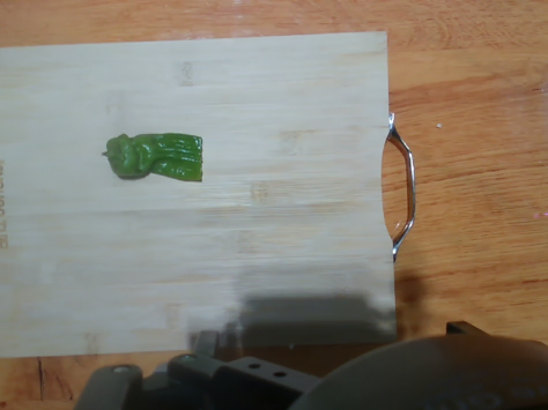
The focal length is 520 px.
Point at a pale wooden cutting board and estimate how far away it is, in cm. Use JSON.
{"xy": [130, 263], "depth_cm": 41.2}
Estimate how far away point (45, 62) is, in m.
0.409
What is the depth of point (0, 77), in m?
0.409
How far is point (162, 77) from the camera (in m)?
0.410
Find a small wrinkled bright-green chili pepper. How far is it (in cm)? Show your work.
Position in the image: (165, 154)
Endpoints: (108, 157), (201, 157)
Apparent size = 201 − 108 = 93 px
Real size ≈ 7.0 cm
Distance = focal length × real size ÷ apparent size = 520 × 7.0 ÷ 93 = 39.1 cm
